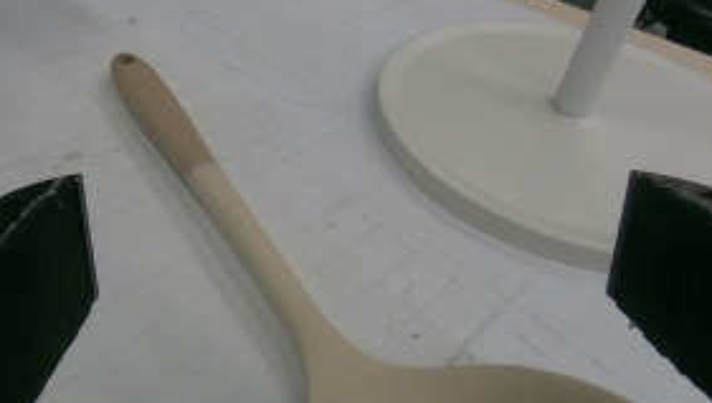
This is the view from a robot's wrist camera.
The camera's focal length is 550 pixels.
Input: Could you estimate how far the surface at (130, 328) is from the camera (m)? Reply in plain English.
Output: Looking through the camera, the surface at (130, 328) is about 0.189 meters away.
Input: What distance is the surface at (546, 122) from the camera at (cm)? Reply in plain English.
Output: The depth of the surface at (546, 122) is 29.2 centimeters.
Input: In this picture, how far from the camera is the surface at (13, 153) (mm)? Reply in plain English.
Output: Seen from the camera, the surface at (13, 153) lies at a depth of 245 millimeters.
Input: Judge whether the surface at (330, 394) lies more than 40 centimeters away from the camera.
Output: no
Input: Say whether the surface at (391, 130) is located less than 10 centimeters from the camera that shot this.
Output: no
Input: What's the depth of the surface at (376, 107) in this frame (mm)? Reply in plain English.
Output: The surface at (376, 107) lies at roughly 296 millimeters from the camera.
